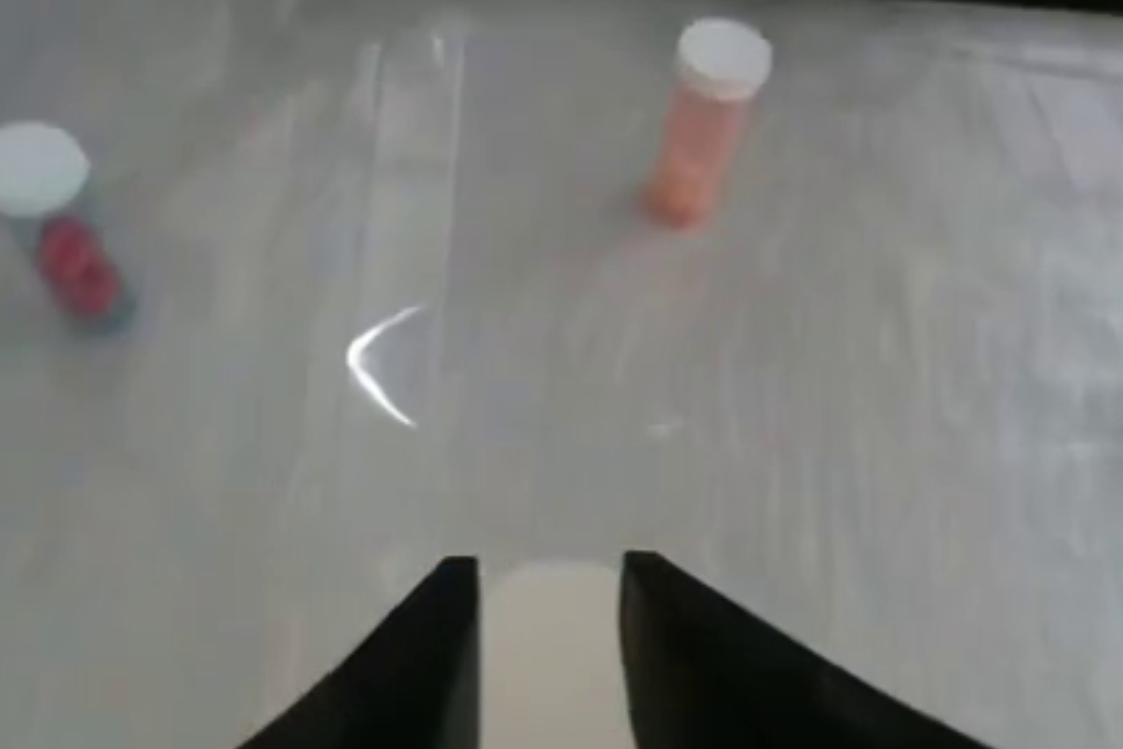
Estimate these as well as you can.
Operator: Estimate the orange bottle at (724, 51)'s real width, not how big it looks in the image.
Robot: Approximately 2.1 cm
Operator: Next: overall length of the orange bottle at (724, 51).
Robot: Approximately 6.3 cm
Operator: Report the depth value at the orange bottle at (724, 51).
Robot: Approximately 25.6 cm
